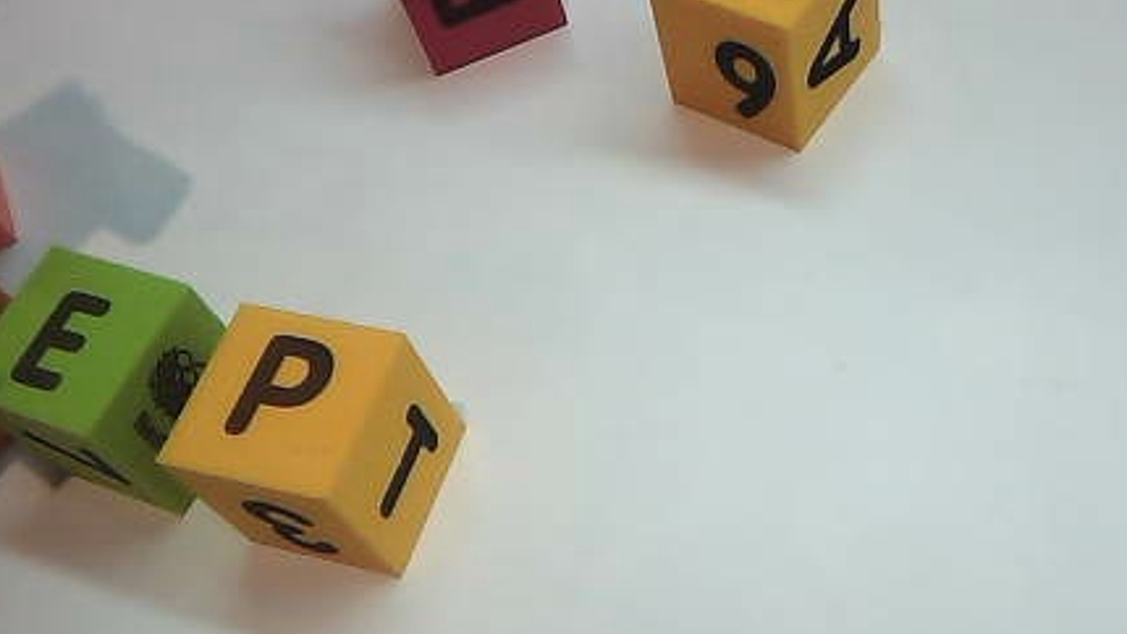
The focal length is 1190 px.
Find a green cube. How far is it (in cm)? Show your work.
Location: (85, 349)
Endpoints: (65, 468), (145, 274)
Apparent span = sqrt((145 - 65)^2 + (468 - 274)^2) = 210 px
Actual span: about 6.2 cm
Depth = focal length * actual span / apparent span = 1190 * 6.2 / 210 = 35.1 cm
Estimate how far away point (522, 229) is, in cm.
38.5
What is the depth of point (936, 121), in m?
0.376
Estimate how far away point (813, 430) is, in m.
0.333
